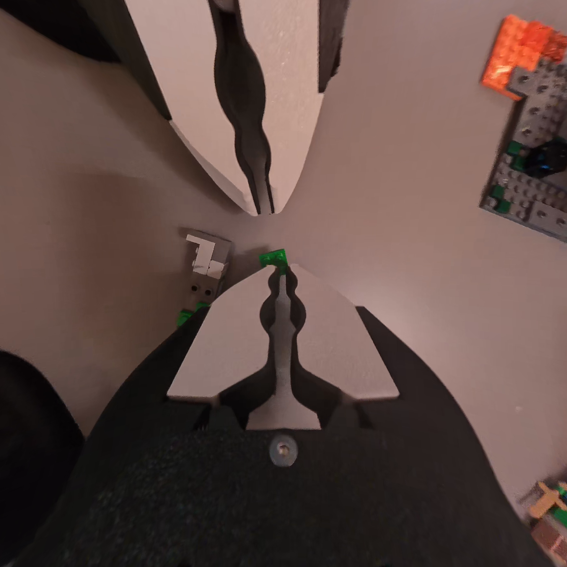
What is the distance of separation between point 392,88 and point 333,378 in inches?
7.77

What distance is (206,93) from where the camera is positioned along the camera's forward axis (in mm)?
93

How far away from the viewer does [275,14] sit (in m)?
0.080

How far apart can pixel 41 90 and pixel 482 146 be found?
294 mm

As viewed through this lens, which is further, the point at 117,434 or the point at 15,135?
the point at 15,135

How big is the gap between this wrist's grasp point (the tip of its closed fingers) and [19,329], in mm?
171

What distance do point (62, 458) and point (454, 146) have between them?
32.7 centimetres

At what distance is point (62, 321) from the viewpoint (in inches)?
5.99

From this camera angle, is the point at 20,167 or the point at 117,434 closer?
the point at 117,434

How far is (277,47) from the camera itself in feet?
0.279

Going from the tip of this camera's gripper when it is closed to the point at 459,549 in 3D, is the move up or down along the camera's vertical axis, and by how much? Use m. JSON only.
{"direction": "down", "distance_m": 0.051}

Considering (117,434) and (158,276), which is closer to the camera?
(117,434)

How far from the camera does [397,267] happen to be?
170mm

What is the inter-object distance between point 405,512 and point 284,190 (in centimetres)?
11.9

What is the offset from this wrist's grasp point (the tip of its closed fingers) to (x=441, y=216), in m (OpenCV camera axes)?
(0.113, -0.039, 0.027)

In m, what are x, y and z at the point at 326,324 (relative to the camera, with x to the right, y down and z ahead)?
(0.016, 0.015, 0.087)

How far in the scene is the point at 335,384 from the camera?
66 mm

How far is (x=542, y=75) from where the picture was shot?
16.8 cm

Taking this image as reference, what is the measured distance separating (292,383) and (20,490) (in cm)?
18.4

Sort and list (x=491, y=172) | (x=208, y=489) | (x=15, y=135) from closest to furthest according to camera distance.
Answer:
(x=208, y=489) → (x=15, y=135) → (x=491, y=172)

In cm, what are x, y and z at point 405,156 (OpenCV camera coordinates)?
(8.5, -9.0, 16.7)

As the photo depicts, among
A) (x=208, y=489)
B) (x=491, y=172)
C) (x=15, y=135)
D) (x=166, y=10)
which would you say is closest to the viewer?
(x=208, y=489)

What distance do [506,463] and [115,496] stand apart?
265 millimetres

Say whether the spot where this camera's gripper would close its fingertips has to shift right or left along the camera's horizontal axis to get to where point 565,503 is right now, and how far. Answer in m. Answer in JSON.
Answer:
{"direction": "right", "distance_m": 0.210}

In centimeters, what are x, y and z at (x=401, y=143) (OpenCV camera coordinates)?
(8.3, -9.8, 16.7)

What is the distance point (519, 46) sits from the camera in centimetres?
16.6

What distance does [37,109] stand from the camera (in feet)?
0.479
